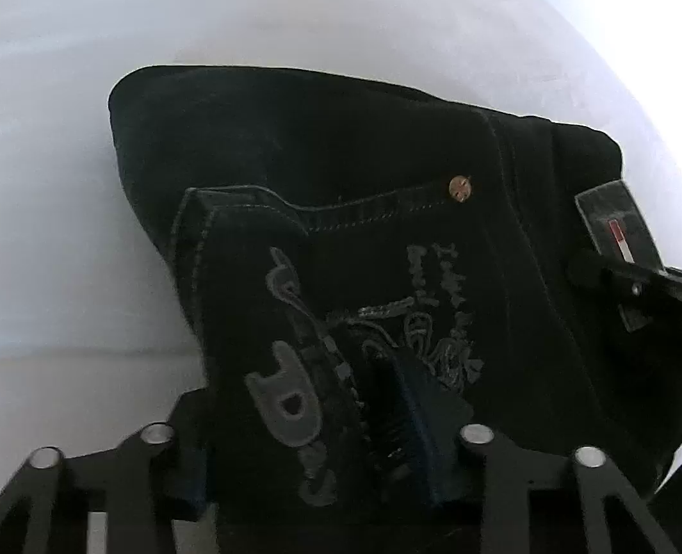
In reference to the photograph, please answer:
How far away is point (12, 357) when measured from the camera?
11.4 centimetres

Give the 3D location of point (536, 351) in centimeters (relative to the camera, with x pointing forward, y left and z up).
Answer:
(14.8, -8.2, -3.1)

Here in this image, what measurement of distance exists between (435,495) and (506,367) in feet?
0.31

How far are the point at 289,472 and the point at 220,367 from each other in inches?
1.22

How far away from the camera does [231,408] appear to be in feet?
0.29

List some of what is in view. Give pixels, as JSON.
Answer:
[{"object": "embroidered back pocket", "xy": [361, 305]}, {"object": "pants", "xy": [328, 202]}]

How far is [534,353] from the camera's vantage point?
14.8 cm

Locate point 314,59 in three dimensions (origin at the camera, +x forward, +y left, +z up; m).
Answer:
(0.220, 0.016, 0.136)

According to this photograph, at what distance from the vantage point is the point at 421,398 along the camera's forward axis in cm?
9.1

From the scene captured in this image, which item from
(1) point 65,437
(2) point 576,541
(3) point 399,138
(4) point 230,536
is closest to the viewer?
(2) point 576,541

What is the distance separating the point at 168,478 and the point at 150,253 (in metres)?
0.10

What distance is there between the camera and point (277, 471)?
8.5cm

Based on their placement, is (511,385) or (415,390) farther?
(511,385)

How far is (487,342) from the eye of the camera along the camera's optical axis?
0.15 metres

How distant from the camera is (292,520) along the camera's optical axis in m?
0.08

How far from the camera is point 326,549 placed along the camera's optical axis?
83 mm

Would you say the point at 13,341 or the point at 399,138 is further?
the point at 399,138

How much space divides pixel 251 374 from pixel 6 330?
0.12m
